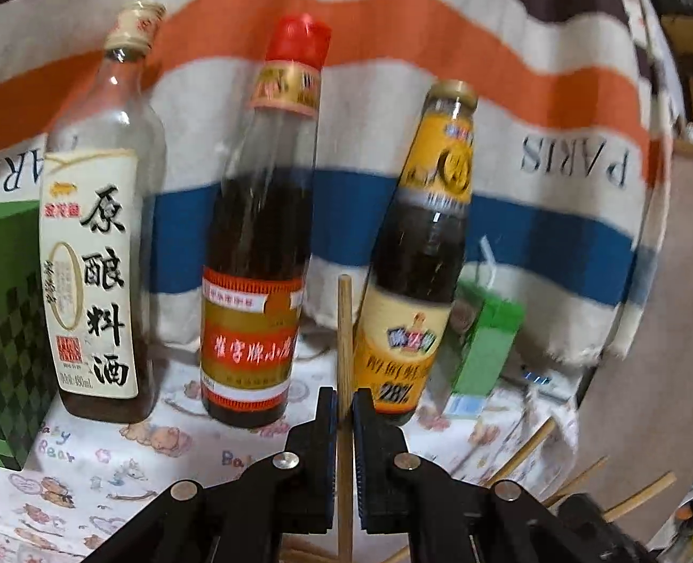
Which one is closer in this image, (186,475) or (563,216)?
(186,475)

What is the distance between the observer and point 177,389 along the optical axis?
0.682 feet

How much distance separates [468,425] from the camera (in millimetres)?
244

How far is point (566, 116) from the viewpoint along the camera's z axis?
0.221m

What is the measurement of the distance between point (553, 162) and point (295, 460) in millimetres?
310

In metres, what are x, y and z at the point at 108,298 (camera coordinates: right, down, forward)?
(-0.123, 0.006, 0.137)

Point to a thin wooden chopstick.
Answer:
(344,329)

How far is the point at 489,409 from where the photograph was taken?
0.885ft

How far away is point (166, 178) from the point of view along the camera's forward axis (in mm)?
162

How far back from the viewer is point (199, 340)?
205 millimetres

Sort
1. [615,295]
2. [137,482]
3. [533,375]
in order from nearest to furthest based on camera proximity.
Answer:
[137,482] < [615,295] < [533,375]

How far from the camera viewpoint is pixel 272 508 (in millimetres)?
58

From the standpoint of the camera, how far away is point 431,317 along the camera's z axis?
201 mm

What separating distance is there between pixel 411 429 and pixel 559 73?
1.160 ft

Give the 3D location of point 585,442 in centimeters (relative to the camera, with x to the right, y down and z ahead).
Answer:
(29.8, 18.8, 28.7)

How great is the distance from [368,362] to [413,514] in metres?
0.154

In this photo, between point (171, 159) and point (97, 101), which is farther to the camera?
point (171, 159)

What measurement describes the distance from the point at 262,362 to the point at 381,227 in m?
0.111
